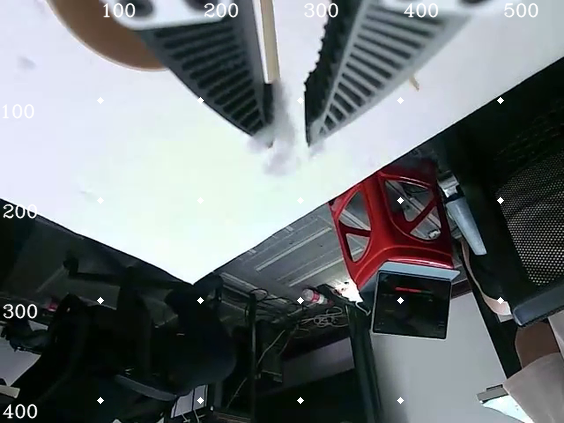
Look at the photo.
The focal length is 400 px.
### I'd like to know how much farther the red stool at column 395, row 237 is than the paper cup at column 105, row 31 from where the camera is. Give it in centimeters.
The red stool at column 395, row 237 is farther by 106.9 cm.

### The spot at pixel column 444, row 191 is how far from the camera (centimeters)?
70.7 cm from the camera.

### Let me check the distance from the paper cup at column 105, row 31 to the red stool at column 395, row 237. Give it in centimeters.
The distance is about 116.8 cm.

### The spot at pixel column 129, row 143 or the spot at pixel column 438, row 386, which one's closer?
It's the spot at pixel column 129, row 143.

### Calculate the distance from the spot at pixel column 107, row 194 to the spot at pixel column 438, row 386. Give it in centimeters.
Roughly 198.8 cm in a straight line.

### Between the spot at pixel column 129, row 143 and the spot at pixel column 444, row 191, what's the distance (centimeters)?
Around 52.9 cm, point to point.

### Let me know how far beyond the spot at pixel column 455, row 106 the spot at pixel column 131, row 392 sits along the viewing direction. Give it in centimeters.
Roughly 102.3 cm.

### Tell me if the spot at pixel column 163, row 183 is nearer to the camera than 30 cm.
no

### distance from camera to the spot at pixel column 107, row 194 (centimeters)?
Roughly 51.4 cm from the viewpoint.

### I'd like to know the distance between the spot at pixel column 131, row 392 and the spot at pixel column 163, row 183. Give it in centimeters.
Roughly 124.4 cm in a straight line.

